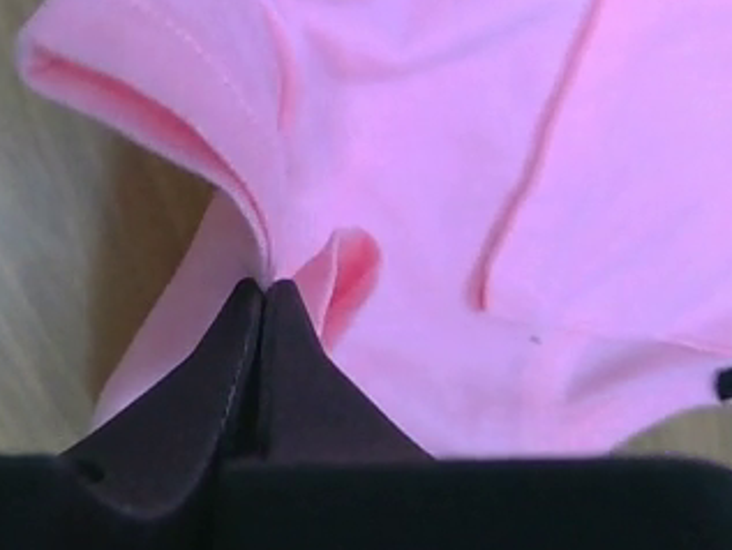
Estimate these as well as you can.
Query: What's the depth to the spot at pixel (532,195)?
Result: Maybe 0.302 m.
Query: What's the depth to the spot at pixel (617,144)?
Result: Maybe 0.305 m.
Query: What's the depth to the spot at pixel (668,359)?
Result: Maybe 0.359 m.
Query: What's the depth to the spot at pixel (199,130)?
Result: Maybe 0.148 m.
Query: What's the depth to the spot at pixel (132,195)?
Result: Maybe 0.262 m.
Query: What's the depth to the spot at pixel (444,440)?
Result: Maybe 0.342 m.
